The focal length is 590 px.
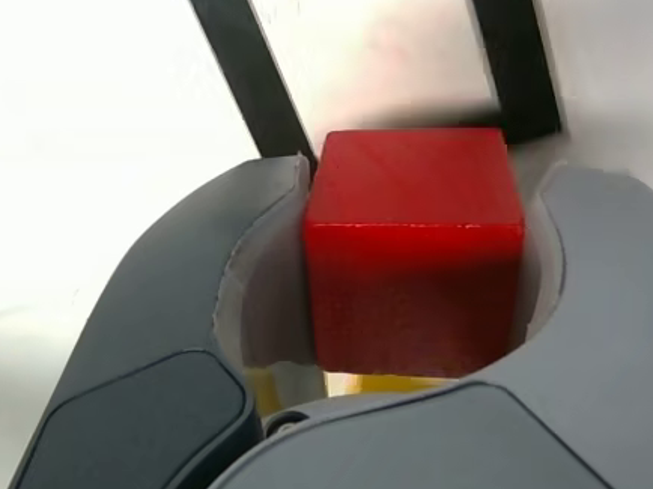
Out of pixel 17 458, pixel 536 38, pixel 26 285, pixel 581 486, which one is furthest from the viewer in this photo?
pixel 17 458

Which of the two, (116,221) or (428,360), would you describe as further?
(116,221)

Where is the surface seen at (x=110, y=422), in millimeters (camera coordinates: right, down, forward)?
(-25, 21, 69)

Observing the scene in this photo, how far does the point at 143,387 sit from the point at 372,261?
0.053m

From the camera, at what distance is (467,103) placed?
18.6cm

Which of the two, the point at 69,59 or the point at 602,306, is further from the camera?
the point at 69,59

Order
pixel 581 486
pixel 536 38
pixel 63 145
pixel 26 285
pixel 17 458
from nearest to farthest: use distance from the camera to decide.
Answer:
pixel 581 486, pixel 536 38, pixel 63 145, pixel 26 285, pixel 17 458

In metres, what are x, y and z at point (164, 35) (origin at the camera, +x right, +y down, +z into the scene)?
(-0.052, -0.067, 0.184)

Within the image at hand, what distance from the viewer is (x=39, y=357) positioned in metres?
0.264

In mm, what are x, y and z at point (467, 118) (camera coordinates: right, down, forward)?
(45, -41, 189)

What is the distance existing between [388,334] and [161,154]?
0.120m

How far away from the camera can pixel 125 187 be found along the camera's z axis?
21.4 cm

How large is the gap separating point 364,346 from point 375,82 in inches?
3.72

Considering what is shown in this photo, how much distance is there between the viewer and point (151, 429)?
0.067m

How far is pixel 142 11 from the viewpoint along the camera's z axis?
18.0 centimetres

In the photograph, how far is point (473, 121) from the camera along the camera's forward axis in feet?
0.619

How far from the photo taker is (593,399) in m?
0.062

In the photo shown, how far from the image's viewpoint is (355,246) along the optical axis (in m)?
0.111

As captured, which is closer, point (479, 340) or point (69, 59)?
point (479, 340)

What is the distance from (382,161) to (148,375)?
72 mm

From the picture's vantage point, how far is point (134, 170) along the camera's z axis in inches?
8.27

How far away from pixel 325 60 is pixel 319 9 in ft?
0.051

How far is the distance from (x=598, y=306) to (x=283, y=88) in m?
0.138
